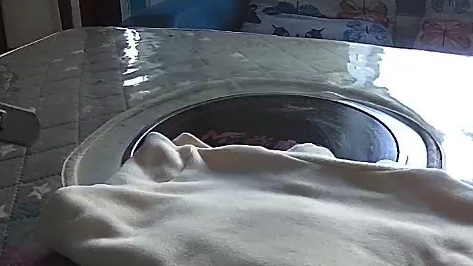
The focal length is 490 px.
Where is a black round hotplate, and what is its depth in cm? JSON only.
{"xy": [276, 121], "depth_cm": 46.0}
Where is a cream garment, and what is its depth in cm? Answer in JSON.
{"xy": [316, 253], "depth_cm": 24.1}
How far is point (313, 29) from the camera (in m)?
1.803
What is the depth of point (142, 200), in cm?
29.1
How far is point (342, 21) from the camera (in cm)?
185.5
